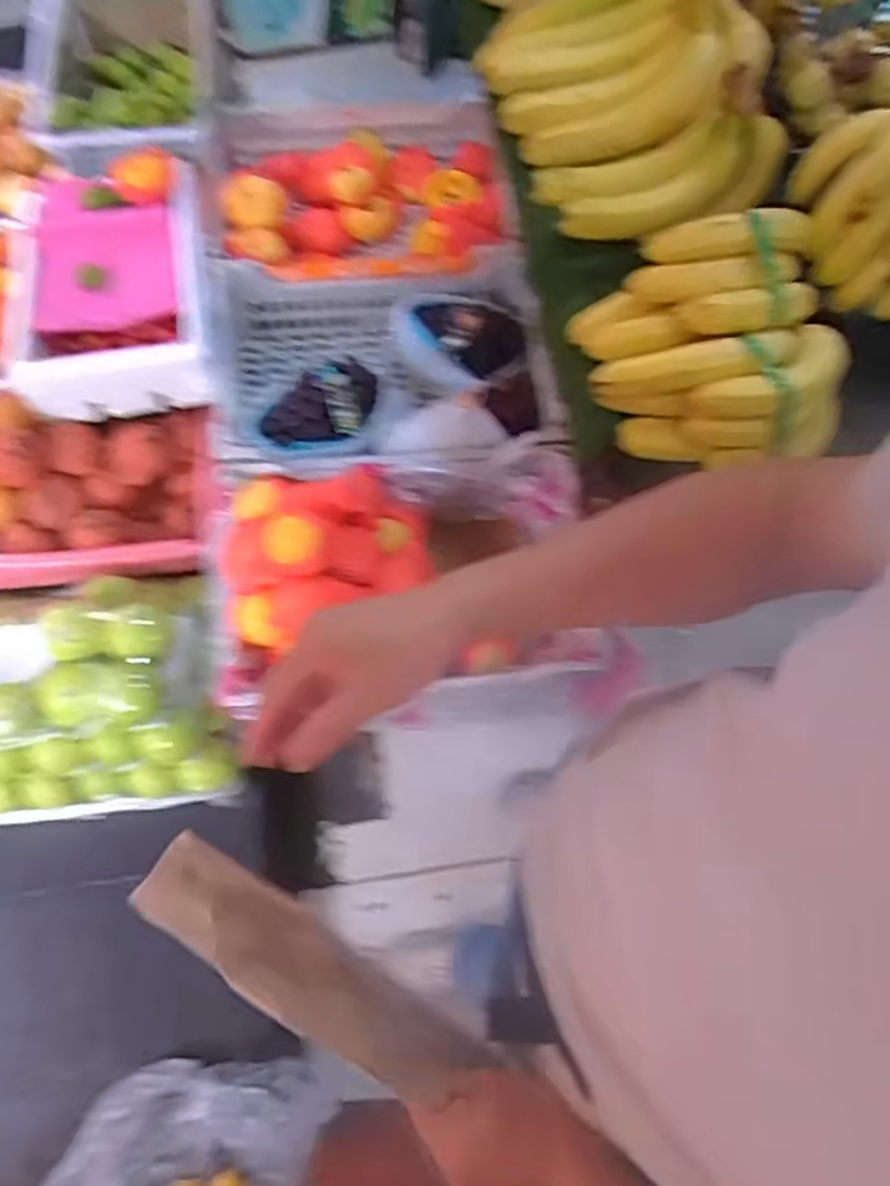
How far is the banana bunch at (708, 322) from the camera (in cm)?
76.1
